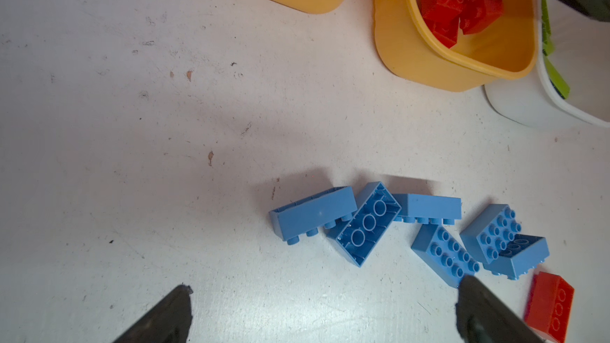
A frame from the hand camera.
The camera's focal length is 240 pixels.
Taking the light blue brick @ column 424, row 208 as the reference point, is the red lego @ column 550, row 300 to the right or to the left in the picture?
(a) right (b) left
(a)
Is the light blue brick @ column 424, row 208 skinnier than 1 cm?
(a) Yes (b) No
(b)
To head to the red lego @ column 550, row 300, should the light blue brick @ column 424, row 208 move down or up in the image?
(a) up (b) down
(b)
